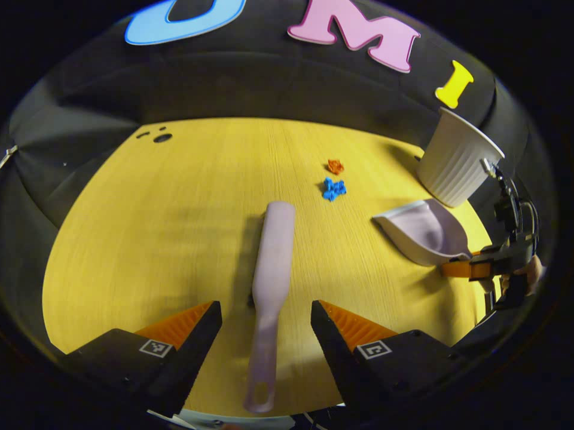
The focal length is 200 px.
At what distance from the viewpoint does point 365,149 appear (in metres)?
0.478

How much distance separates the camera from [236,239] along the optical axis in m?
0.238

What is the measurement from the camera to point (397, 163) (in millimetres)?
472

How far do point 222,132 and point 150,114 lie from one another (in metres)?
0.251

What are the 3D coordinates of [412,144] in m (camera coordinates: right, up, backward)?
(0.528, 0.328, -0.611)

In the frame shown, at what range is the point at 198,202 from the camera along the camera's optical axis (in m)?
0.265

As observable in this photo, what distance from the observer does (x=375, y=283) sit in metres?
0.230

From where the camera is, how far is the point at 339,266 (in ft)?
0.790

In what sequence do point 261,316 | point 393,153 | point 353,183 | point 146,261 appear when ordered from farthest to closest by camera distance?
point 393,153
point 353,183
point 146,261
point 261,316

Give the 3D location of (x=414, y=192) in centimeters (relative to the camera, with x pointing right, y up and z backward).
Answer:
(31.8, 6.6, -39.6)

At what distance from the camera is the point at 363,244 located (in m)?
0.270

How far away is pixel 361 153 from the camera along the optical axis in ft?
1.500

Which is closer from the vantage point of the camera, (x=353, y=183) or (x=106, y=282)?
(x=106, y=282)

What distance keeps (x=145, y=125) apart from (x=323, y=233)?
23.75 inches

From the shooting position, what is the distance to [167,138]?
372 millimetres

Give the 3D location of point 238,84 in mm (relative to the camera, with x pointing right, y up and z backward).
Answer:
(-105, 369, -357)

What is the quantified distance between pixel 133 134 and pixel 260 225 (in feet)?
1.732

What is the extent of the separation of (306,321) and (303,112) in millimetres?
552

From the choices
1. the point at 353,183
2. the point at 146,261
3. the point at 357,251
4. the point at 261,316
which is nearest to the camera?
the point at 261,316

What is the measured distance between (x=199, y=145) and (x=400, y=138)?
69.0 centimetres

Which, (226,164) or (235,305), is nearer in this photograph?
(235,305)

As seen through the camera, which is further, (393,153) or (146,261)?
(393,153)

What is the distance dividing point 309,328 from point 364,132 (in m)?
0.656
